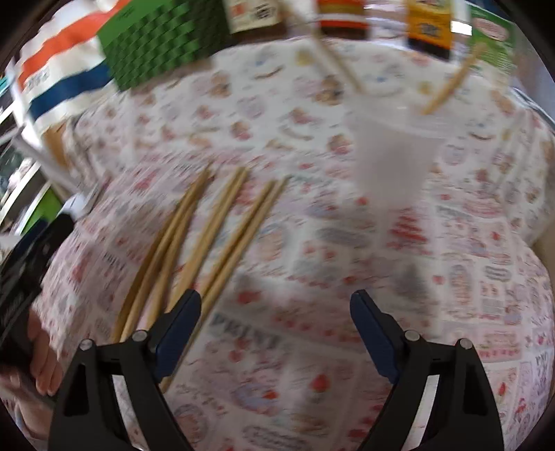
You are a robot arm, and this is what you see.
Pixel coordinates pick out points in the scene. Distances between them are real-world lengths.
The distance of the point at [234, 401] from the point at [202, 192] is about 21.2 centimetres.
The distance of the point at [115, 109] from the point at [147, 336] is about 41.2 centimetres.
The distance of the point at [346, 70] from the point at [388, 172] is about 11.6 centimetres.
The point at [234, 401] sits 10.5 centimetres from the camera.
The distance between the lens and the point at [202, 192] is 23.4 centimetres.
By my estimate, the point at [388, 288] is 14.0 centimetres from the camera.
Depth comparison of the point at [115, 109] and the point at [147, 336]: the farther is the point at [115, 109].
